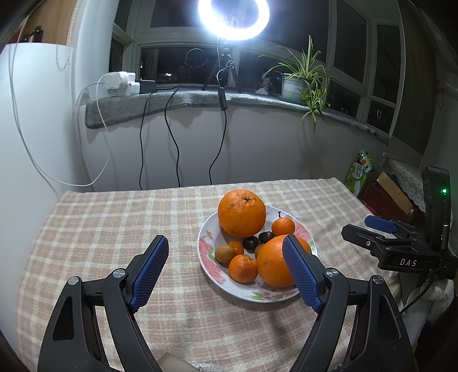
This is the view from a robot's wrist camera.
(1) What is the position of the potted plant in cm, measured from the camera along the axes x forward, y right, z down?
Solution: (52.2, 26.4, -39.2)
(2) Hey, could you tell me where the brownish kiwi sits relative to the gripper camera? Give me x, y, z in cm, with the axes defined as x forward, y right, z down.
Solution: (21.8, -0.2, 8.2)
